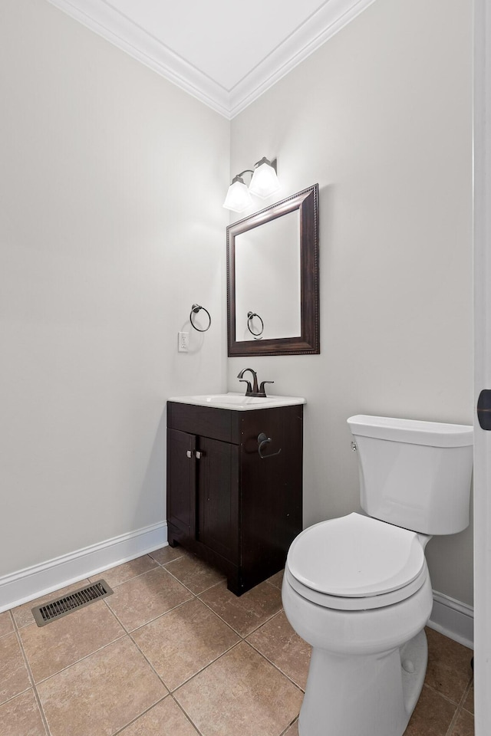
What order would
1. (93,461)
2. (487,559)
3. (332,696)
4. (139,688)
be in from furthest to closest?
(93,461) > (139,688) > (332,696) > (487,559)

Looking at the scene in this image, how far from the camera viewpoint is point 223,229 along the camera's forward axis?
231 centimetres

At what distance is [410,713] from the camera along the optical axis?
3.34ft

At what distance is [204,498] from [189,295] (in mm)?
1106

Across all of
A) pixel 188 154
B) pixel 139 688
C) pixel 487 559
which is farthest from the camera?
pixel 188 154

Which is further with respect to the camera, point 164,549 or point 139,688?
point 164,549

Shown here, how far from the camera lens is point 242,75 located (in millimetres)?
2084

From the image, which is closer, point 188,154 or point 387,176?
point 387,176

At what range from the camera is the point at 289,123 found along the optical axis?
1.95 m

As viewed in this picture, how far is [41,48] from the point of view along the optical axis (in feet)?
5.17

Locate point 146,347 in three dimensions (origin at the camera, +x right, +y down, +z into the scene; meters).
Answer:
(-0.51, -0.11, 1.93)

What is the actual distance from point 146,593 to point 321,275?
161 centimetres

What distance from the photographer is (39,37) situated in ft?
5.16

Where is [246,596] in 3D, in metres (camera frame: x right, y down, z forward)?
(0.00, 0.95, 1.54)

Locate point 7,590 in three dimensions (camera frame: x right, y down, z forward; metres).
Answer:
(-0.95, 0.89, 1.48)

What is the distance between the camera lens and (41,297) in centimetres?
158

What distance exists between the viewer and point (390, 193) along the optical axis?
1510mm

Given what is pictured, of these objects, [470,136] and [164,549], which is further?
[164,549]

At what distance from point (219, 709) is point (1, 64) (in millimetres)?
2393

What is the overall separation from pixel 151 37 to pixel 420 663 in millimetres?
2843

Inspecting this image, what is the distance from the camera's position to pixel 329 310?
1737 mm

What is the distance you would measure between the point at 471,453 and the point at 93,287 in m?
1.67

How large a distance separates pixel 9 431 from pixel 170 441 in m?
0.74
